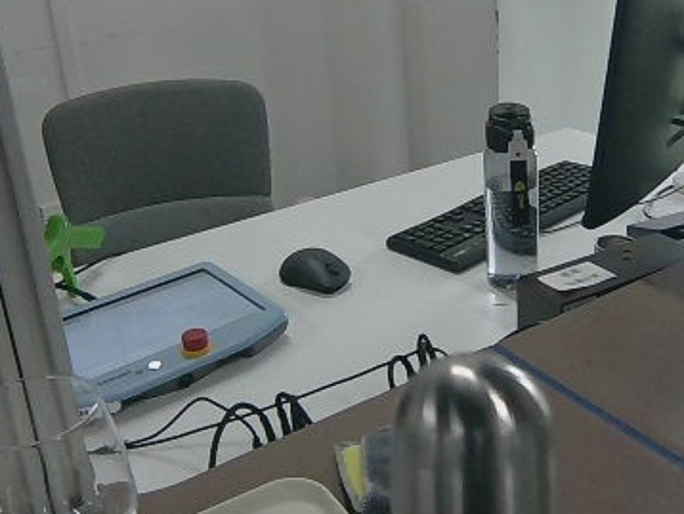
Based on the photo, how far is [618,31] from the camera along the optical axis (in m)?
0.857

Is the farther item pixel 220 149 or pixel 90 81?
pixel 90 81

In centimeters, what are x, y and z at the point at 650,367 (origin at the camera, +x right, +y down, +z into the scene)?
(27.1, 9.8, 77.1)

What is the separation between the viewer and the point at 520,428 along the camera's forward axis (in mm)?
113

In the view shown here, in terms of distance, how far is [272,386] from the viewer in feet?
3.240

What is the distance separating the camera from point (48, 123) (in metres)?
1.742

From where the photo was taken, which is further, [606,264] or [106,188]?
[106,188]

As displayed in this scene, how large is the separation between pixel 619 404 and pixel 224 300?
0.552 meters

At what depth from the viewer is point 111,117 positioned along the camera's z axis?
5.797 ft

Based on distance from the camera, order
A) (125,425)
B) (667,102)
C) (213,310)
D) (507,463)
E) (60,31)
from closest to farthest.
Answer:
1. (507,463)
2. (125,425)
3. (667,102)
4. (213,310)
5. (60,31)

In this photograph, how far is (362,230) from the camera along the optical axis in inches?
53.56

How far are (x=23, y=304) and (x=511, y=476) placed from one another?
0.483 meters

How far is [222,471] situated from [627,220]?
0.799 m

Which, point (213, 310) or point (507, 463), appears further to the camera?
point (213, 310)

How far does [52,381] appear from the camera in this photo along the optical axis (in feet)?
1.521

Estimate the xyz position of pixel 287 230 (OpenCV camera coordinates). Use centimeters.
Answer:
(-8.3, -4.2, 138.2)

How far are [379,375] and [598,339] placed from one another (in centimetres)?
26.3

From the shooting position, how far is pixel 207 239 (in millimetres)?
1374

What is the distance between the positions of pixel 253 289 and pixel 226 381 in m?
0.164

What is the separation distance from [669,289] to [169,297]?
0.611m

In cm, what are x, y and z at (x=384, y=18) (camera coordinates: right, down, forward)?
(12.4, -69.5, 254.7)

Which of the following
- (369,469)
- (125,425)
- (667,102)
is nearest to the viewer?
(369,469)

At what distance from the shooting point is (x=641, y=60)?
90.7 centimetres
